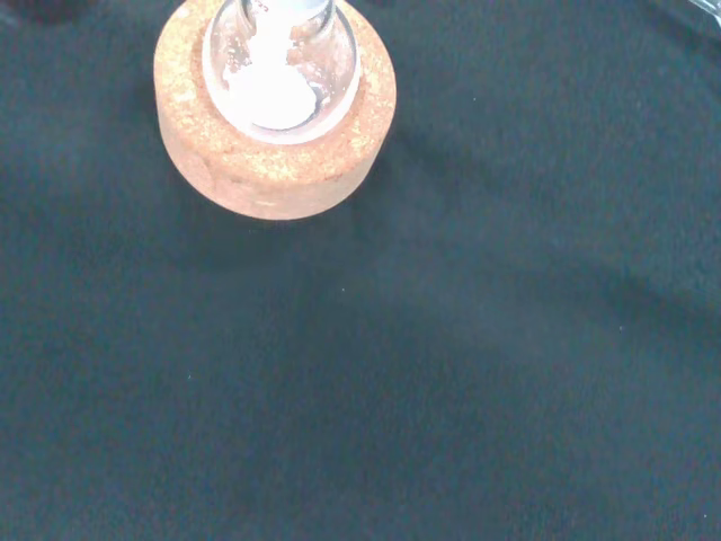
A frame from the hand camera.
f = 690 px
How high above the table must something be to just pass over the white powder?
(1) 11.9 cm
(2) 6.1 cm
2
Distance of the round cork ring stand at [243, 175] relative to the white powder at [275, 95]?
2.7 cm
